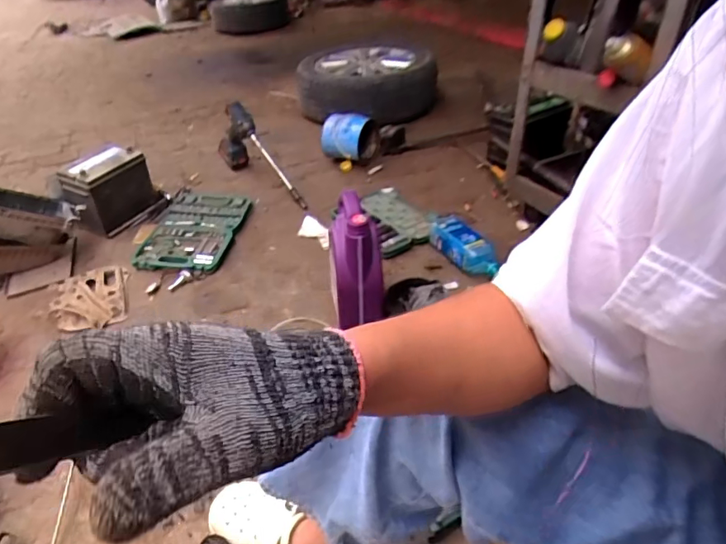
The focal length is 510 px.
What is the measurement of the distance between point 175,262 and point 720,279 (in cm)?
116.2

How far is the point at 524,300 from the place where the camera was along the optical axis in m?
0.349

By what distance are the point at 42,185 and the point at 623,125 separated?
1.713m

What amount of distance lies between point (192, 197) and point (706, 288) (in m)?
1.405

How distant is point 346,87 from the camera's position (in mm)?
1897

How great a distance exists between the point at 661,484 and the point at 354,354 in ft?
1.021

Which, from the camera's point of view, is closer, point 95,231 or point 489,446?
point 489,446

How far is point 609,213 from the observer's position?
313 millimetres

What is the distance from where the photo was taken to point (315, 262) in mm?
1335

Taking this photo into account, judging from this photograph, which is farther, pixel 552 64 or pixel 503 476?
pixel 552 64

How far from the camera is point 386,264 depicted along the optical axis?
129.7cm

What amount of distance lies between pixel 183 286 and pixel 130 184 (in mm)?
375

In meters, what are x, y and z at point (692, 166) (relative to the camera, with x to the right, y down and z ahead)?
(0.157, -0.052, 0.271)

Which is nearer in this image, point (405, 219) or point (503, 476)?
point (503, 476)

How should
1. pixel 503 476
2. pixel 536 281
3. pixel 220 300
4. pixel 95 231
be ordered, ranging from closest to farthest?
pixel 536 281 < pixel 503 476 < pixel 220 300 < pixel 95 231

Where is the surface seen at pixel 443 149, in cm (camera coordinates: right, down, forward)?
(27.1, -43.7, 183.7)

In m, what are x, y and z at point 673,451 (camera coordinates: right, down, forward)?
(0.231, 0.135, 0.431)

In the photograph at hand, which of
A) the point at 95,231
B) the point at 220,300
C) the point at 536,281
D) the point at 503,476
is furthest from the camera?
the point at 95,231

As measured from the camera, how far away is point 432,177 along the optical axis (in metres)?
1.685

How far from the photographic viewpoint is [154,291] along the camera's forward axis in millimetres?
1175

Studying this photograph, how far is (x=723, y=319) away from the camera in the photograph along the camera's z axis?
0.294m

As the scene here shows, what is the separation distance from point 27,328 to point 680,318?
3.878 feet

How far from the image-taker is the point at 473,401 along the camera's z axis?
34.6 cm
